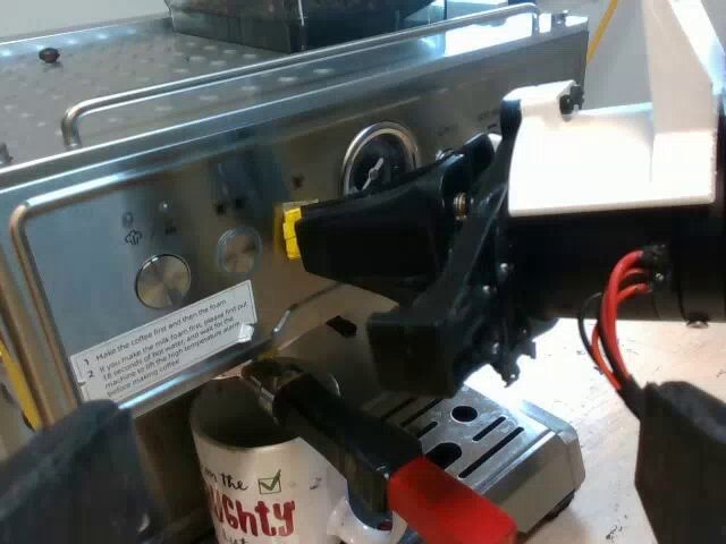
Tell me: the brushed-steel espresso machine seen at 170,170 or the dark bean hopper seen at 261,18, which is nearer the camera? Should be the brushed-steel espresso machine.
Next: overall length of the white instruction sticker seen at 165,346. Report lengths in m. Somewhere around 0.067 m.
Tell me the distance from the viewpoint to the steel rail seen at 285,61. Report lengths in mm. About 269 mm.
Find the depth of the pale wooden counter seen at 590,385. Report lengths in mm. Depth: 602 mm.
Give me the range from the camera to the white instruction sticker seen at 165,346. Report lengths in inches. Estimated at 9.6 in.
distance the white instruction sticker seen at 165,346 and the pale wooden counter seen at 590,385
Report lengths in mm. Roughly 450 mm in a straight line.
